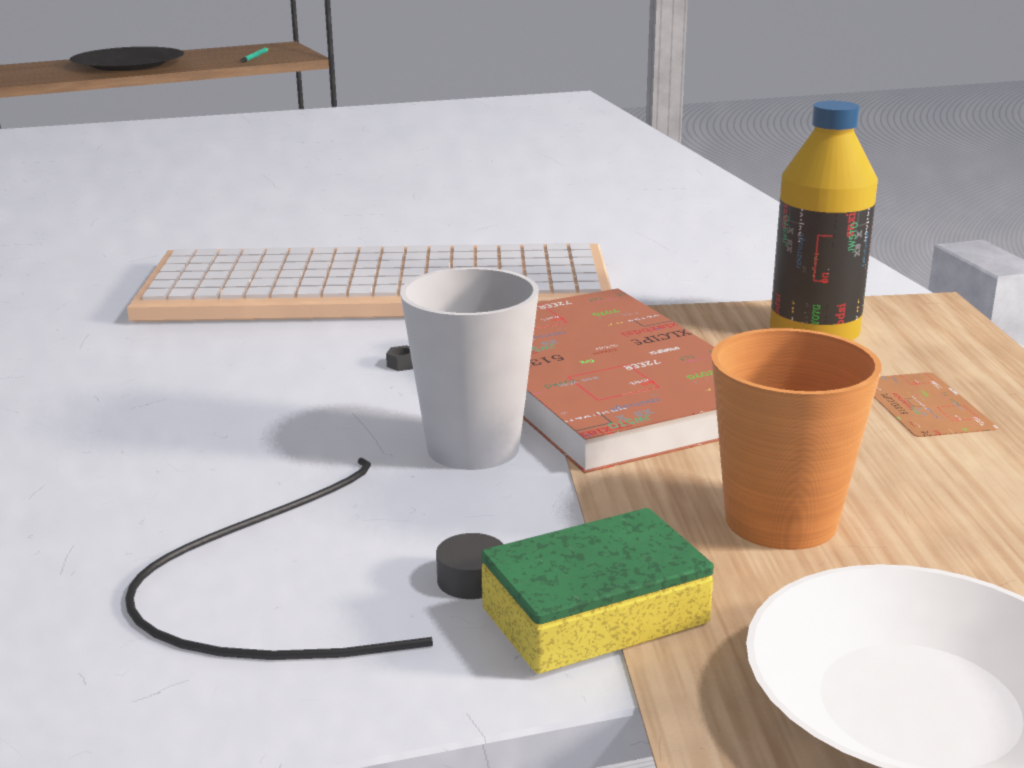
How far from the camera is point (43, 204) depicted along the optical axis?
48.29 inches

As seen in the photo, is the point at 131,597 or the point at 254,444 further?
the point at 254,444

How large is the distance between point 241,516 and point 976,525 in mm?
387

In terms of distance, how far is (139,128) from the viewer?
1.52 m

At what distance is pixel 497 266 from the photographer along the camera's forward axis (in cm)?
99.1

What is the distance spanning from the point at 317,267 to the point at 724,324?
0.32 m

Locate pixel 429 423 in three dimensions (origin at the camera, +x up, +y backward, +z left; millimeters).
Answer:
(-23, -721, 47)

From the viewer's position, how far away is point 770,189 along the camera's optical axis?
13.758ft

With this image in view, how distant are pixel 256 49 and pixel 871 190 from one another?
6.062 feet

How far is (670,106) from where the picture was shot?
140.76 inches

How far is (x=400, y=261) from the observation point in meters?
1.00

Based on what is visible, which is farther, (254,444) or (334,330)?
(334,330)

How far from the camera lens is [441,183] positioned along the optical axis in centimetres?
128.4

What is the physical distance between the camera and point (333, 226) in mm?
1153

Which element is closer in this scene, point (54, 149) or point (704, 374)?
point (704, 374)

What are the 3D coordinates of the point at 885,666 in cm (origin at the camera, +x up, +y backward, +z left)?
(-12.1, -54.4, -16.1)

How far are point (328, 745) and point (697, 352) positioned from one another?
0.40 m
